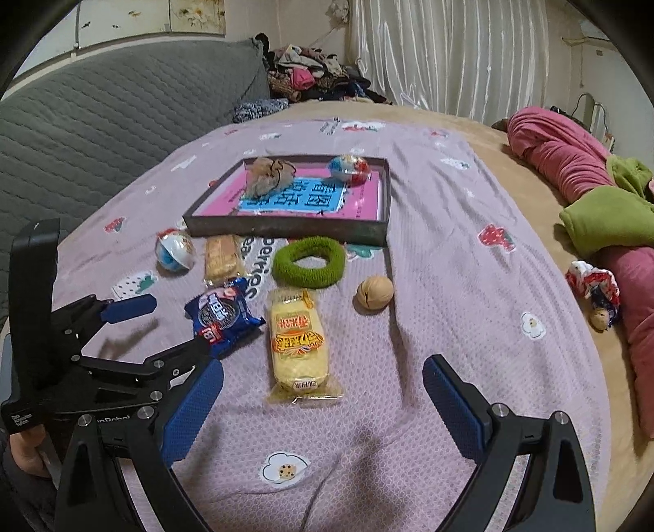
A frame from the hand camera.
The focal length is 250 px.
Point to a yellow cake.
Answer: (x=296, y=340)
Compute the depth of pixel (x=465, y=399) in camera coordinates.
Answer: 2.9 inches
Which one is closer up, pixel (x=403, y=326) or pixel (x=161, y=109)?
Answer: Pixel (x=403, y=326)
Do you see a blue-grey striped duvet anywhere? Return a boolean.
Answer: False
